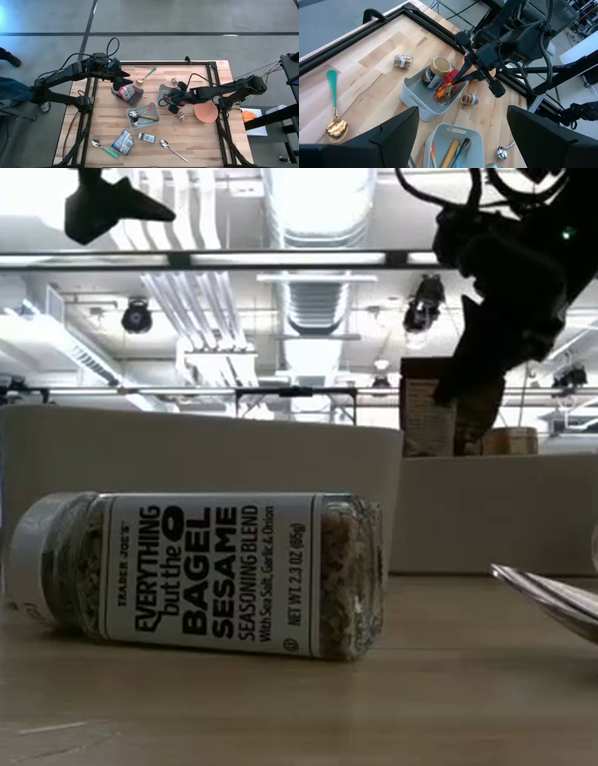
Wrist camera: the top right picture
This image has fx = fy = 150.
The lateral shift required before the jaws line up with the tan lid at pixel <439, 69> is 4 cm left.
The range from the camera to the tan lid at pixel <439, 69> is 43 cm.
